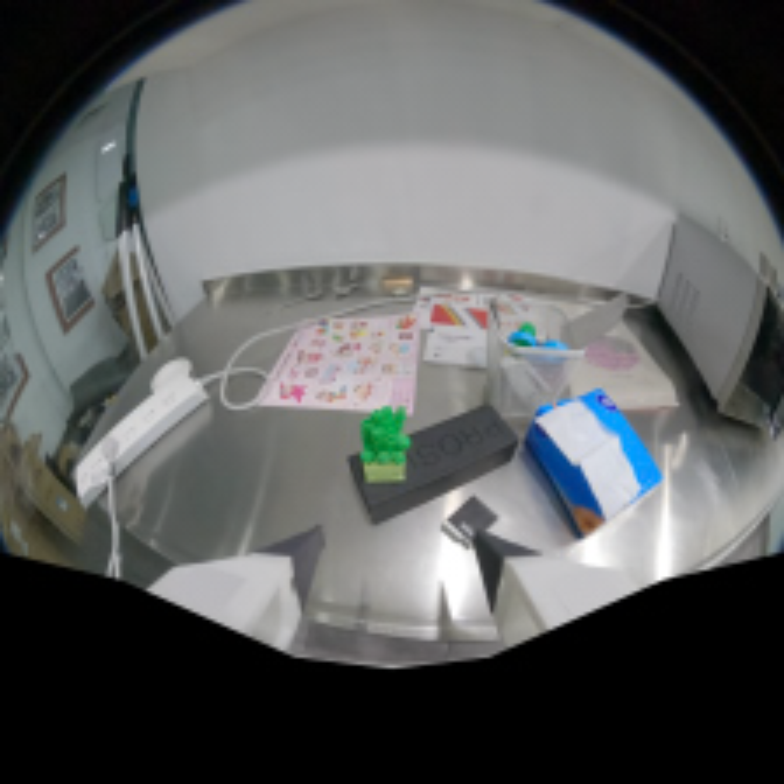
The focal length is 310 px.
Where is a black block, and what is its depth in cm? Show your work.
Location: (446, 456)
Opposite edges: (424, 428), (446, 487)
Span in the image = √((446 − 424)² + (487 − 428)²) = 63 px
Physical span ≈ 6.0 cm
Depth = focal length × physical span ÷ span in the image = 310 × 6.0 ÷ 63 = 29.5 cm
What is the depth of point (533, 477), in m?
0.28
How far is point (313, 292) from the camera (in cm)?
61.7
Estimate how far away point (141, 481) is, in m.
0.29
